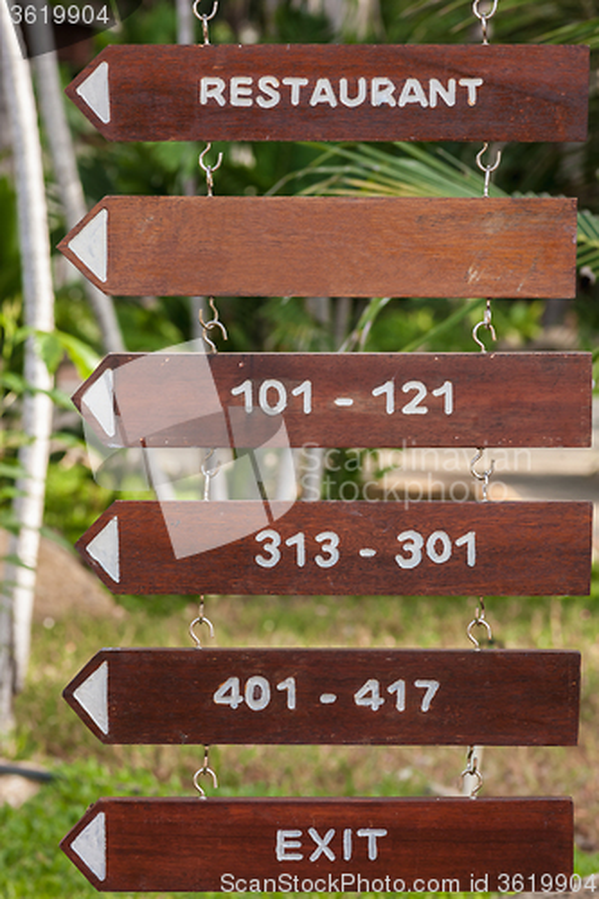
Taking its longest dimension, the white painted arrow tip located at (x=96, y=696) measures about 7 cm.
Width-wise, the white painted arrow tip located at (x=96, y=696) comes in at 4 cm.
A ruler laid along the sign with 401 - 417 text located at (x=330, y=696) would read about 60 cm.
The overall length of the sign with 101 - 121 text located at (x=337, y=400) works out to 60 cm.
The sign with 401 - 417 text located at (x=330, y=696) is at a depth of 155 cm.
